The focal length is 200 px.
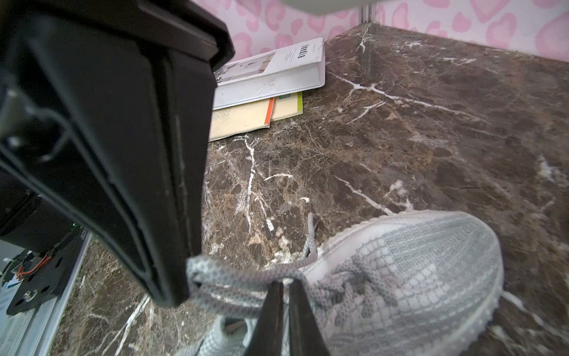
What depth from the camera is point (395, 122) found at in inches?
10.98

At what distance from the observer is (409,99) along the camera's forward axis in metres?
0.300

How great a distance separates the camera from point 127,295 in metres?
0.232

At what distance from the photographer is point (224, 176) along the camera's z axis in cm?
31.4

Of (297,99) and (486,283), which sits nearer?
(486,283)

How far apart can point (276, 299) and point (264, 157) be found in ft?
0.818

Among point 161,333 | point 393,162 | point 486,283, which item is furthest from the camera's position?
point 393,162

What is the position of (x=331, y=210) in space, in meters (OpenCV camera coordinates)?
(0.055, 0.033, 0.224)

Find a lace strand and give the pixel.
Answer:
[239,274]

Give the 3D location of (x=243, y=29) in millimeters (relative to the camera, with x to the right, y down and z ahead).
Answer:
(-101, -357, 510)

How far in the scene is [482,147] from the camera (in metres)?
0.219

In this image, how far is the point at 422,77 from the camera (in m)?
0.325

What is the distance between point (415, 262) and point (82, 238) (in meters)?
0.446

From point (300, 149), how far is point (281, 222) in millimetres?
117

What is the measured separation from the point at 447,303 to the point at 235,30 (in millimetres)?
613

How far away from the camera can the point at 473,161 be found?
21.1cm

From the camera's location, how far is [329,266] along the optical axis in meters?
0.156

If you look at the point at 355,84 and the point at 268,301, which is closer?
the point at 268,301
